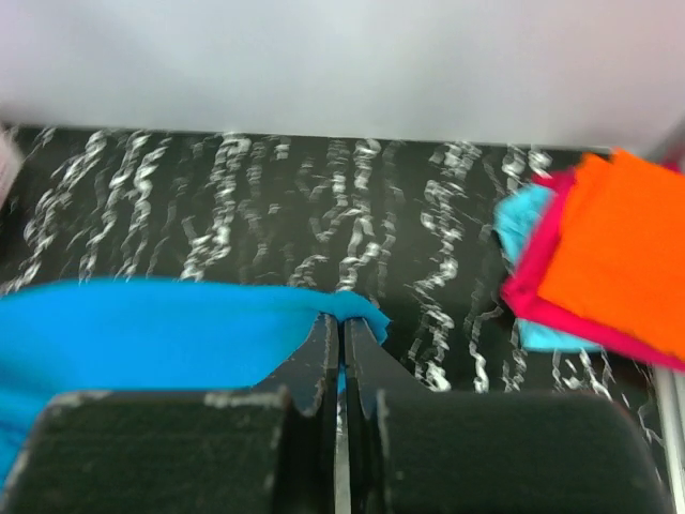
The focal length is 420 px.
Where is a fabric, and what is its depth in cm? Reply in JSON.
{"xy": [614, 273], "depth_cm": 46.1}
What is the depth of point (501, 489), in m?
0.030
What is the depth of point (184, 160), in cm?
66.3
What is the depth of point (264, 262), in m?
0.591
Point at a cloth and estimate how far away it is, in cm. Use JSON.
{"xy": [519, 211], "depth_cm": 56.3}
